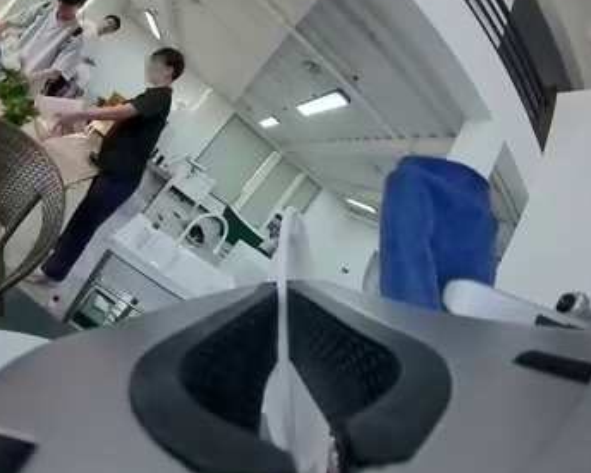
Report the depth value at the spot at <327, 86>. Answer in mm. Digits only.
2843

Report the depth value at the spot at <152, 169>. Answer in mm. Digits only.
3049

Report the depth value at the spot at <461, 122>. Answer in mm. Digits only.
1978

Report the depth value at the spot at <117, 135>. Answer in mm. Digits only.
1240

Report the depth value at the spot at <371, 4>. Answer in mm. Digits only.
1346

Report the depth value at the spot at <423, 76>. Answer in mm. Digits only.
1752

